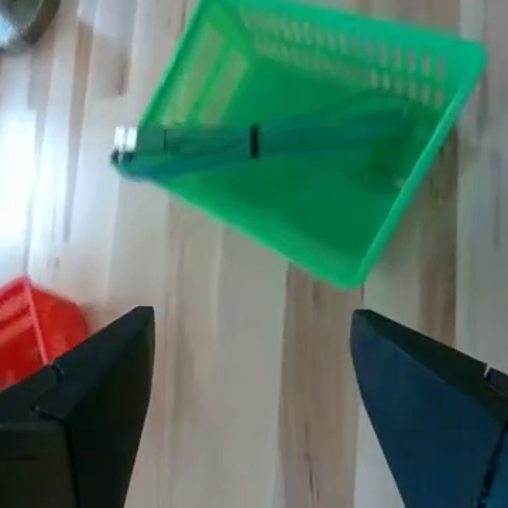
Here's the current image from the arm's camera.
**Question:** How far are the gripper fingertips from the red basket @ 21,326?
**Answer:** 27.1 centimetres

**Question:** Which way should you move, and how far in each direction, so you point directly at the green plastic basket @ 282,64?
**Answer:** 3.3 centimetres right, 7.2 centimetres up

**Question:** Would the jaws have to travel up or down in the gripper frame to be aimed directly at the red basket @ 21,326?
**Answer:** down

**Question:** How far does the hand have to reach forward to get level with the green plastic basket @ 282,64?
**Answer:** 20.7 centimetres

